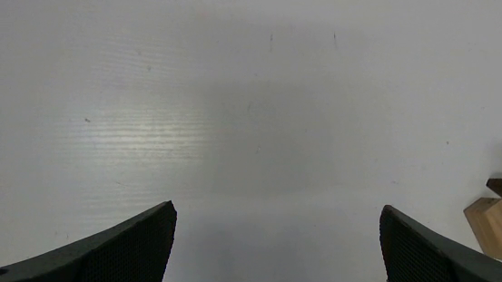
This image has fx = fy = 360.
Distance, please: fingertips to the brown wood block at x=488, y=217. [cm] around 29.5 centimeters
